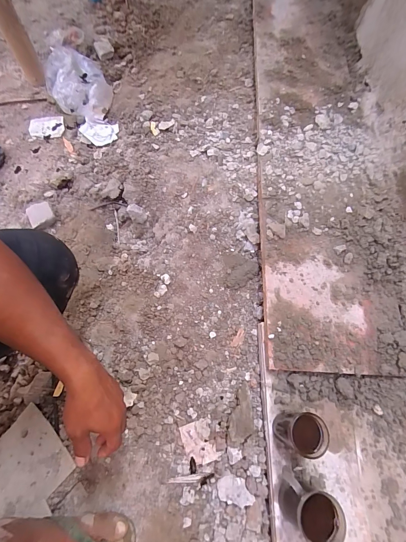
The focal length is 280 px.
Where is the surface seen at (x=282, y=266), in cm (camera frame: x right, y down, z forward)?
(17.8, -0.9, 62.0)

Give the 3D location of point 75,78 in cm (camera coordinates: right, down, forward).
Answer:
(-40.0, -60.6, 87.3)

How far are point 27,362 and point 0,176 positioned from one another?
0.542m

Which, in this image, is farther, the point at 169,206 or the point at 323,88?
the point at 323,88

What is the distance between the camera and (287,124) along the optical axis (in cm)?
76.7

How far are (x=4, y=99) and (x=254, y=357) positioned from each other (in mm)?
1109

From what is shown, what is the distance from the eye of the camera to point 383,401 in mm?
552

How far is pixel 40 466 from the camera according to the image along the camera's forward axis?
53.8 centimetres

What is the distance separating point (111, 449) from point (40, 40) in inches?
54.11

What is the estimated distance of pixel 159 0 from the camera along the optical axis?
114.1cm

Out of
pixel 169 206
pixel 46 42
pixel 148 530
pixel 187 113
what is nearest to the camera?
pixel 148 530

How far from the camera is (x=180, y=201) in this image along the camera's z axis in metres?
0.727

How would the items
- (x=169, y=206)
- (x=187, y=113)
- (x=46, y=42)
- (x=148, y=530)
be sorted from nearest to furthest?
(x=148, y=530) < (x=169, y=206) < (x=187, y=113) < (x=46, y=42)

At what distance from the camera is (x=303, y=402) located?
54.8cm

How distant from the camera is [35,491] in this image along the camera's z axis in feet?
1.711

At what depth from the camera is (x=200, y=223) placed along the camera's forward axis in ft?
2.297

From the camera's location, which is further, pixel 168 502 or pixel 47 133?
pixel 47 133

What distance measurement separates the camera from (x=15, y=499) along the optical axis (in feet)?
1.699

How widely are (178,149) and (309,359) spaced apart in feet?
2.102

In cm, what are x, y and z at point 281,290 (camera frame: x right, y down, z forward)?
(17.0, 4.2, 60.1)

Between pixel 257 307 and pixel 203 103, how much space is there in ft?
2.182

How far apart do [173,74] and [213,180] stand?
0.467 metres

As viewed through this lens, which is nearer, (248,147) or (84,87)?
(248,147)
